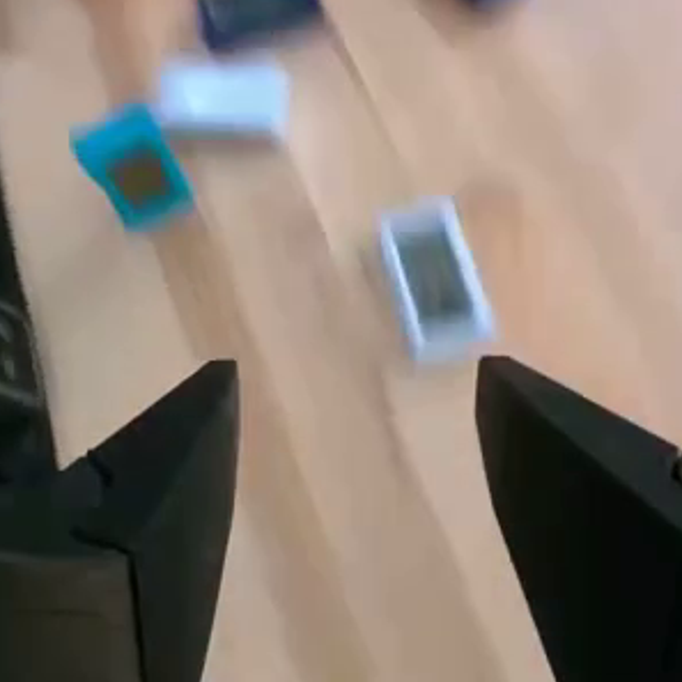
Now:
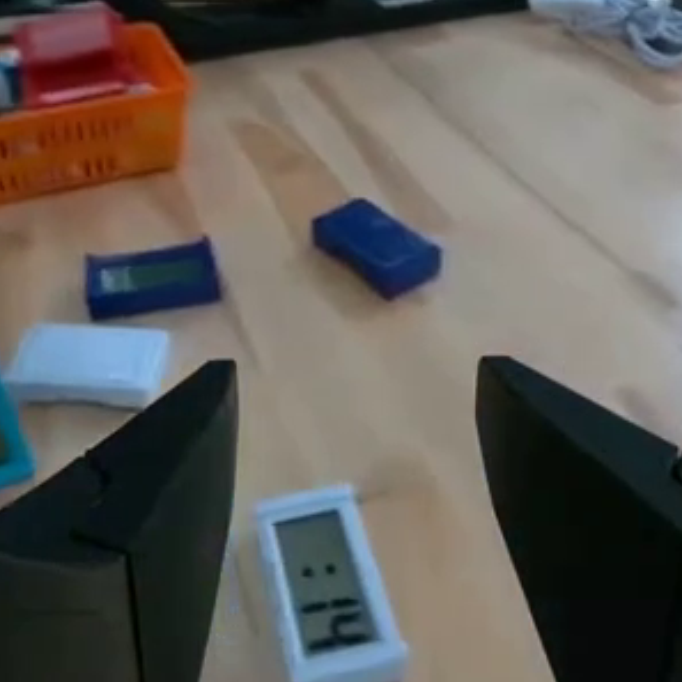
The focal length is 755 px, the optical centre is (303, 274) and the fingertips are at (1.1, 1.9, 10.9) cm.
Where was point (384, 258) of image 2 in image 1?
out of view
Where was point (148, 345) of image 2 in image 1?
[270, 85]
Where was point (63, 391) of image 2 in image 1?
[207, 132]
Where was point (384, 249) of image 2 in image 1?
out of view
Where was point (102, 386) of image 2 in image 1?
[240, 128]
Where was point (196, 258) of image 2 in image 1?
out of view
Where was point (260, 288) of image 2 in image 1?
[359, 11]
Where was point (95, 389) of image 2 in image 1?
[233, 128]
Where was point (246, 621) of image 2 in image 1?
[373, 302]
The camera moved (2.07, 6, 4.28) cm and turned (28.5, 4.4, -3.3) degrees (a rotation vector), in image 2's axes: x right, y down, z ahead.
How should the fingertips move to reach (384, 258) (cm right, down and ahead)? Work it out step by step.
Same point in image 1: out of view, so can't triangulate
Depth by eye ≈ 35.8 cm
Right of the camera = (x - centre x) × depth / focal length = (384 - 303) × 35.8 / 755 = 3.8 cm
Down from the camera = (y - centre y) × depth / focal length = (258 - 274) × 35.8 / 755 = -0.8 cm
Offset = (right, down, depth) - fingertips = (3.8, -0.8, 35.8) - (1.1, 1.9, 10.9) = (2.7, -2.7, 24.9) cm
Would the fingertips close on that exact spot? no
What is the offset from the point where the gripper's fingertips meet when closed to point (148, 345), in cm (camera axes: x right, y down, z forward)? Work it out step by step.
Same point in image 1: (270, 85)
Lens distortion: small
Corrected for the turn = (270, 85) rotated by (-28.5, -4.4, 3.3) degrees = (210, 465)
Disparity in y = 465 - 345 = 120 px
Pixels from centre = 465 - 274 = 191 px
Depth = (focal length × move down - pixels from centre × move ahead) / disparity = (755 × 6 - 191 × 4.28) / 120 = (4530 - 817.48) / 120 = 3712.52 / 120 = 30.9 cm
Right of the camera = (x - centre x) × depth / focal length = (148 - 303) × 30.9 / 755 = -6.3 cm
Down from the camera = (y - centre y) × depth / focal length = (345 - 274) × 30.9 / 755 = 2.9 cm
Offset = (right, down, depth) - fingertips = (-6.3, 2.9, 30.9) - (1.1, 1.9, 10.9) = (-7.4, 1.0, 20.0) cm
Would the fingertips close on that exact spot? no
